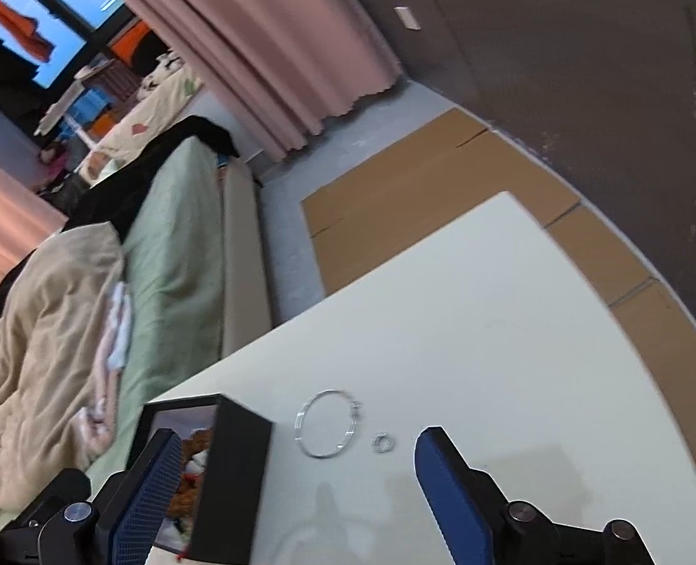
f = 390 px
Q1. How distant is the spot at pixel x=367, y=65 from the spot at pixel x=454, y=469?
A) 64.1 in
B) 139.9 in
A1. A

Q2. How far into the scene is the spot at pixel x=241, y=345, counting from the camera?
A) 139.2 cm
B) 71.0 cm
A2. B

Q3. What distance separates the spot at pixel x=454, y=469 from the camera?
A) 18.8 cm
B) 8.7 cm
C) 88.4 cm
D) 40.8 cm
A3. B

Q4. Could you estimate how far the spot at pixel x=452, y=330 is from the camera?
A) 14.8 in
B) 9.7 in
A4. B

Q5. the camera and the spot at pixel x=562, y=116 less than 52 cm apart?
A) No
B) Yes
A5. A

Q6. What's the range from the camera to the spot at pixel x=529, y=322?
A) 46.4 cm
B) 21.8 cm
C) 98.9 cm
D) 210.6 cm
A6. B

